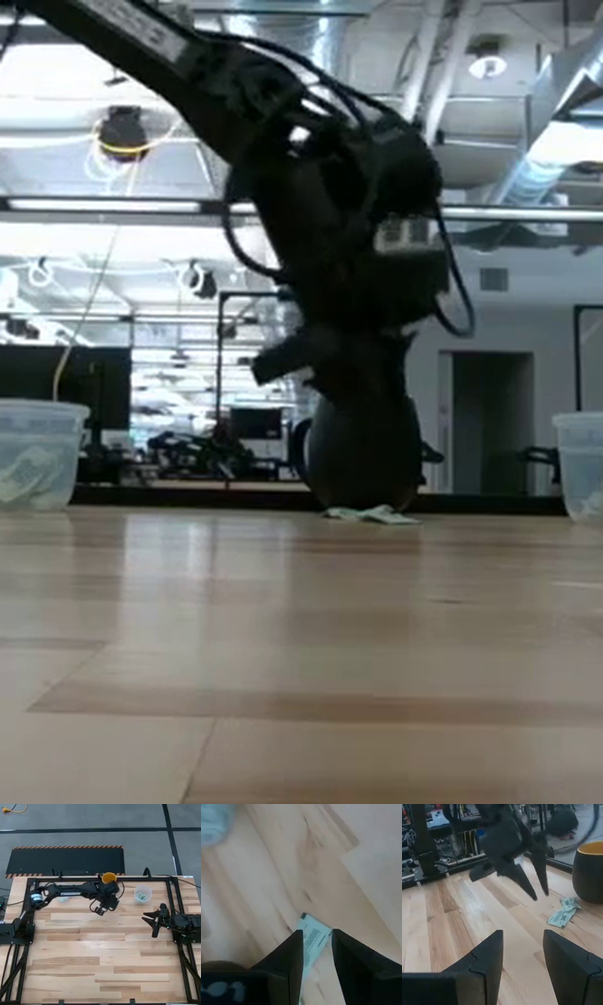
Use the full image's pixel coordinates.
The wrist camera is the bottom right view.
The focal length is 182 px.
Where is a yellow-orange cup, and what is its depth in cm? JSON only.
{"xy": [601, 867], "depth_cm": 31.1}
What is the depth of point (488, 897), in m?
0.484
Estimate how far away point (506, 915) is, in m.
0.391
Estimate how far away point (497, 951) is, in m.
0.080
